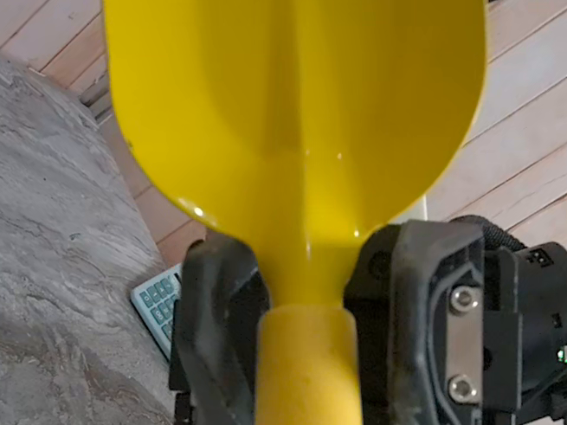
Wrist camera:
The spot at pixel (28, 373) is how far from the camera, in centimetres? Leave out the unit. 44.7
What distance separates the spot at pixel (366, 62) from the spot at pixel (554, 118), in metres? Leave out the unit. 0.682
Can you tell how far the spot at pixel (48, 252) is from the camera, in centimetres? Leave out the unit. 56.3
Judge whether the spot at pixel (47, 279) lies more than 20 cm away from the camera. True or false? True.
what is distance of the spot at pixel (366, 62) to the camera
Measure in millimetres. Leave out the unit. 123
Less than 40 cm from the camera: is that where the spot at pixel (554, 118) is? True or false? False.
